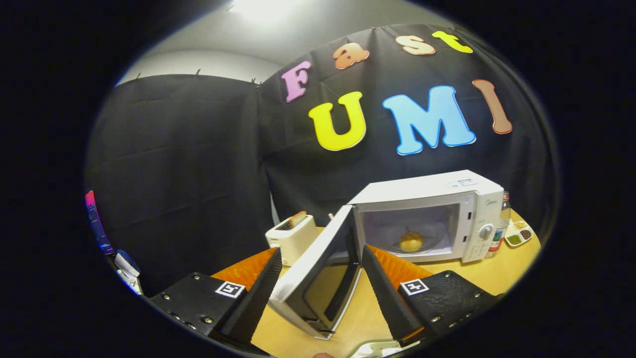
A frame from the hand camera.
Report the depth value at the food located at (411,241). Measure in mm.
395

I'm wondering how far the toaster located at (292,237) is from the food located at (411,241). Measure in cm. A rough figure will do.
37

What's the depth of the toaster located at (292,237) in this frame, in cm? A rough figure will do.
50

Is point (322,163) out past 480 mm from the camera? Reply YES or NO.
YES

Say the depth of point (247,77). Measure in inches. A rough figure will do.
42

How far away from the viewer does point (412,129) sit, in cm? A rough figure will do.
57

